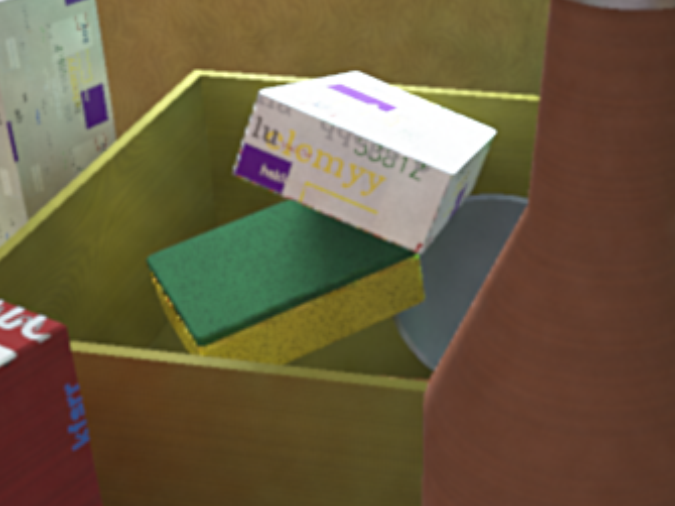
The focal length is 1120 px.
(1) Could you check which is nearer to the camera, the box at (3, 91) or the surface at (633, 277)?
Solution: the surface at (633, 277)
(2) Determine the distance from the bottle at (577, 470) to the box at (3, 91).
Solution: 15.9 in
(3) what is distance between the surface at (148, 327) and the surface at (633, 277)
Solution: 17.3 in
